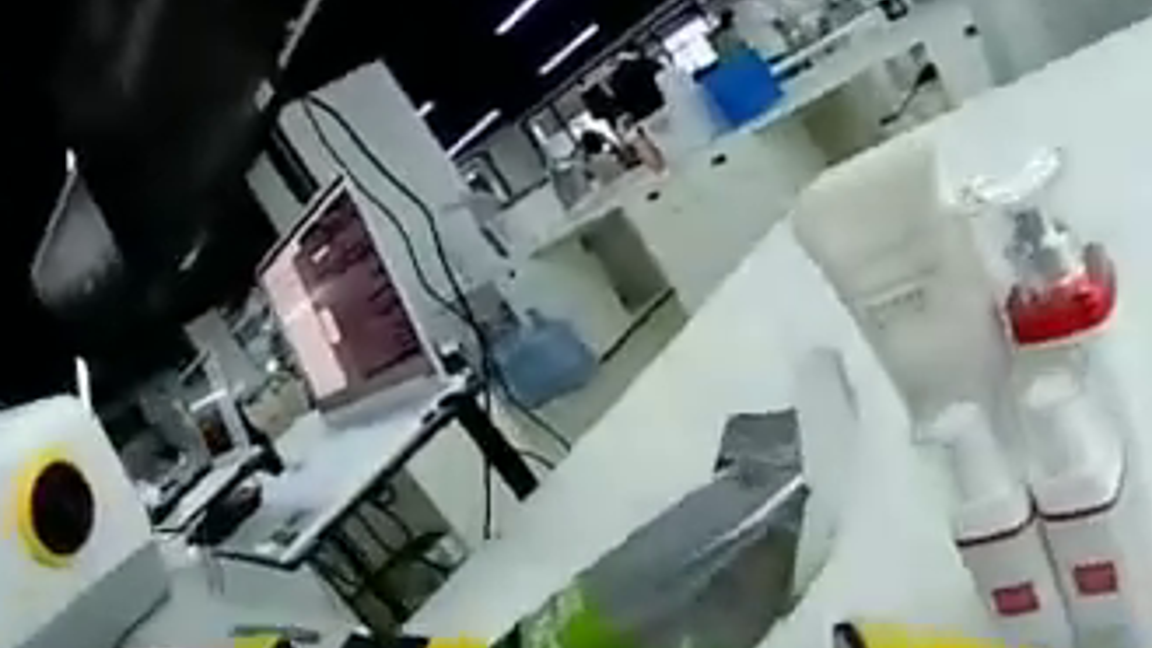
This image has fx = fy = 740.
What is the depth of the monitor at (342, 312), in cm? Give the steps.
Real size ~ 21.4 cm
Edge pixels: (300, 222), (379, 391)
Size in pixels = sqrt((379 - 300)**2 + (391 - 222)**2) = 187 px
Distance = focal length * real size / size in pixels = 740 * 21.4 / 187 = 84.7 cm
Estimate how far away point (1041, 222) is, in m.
0.188
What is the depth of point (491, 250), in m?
4.117
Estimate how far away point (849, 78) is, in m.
2.445
